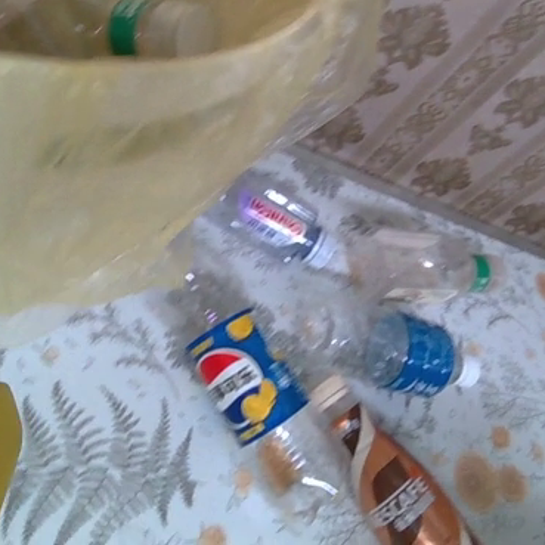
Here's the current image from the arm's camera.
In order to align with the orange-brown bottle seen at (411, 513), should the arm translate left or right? right
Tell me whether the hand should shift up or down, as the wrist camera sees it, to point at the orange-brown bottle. down
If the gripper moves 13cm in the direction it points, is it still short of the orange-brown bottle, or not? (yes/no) yes
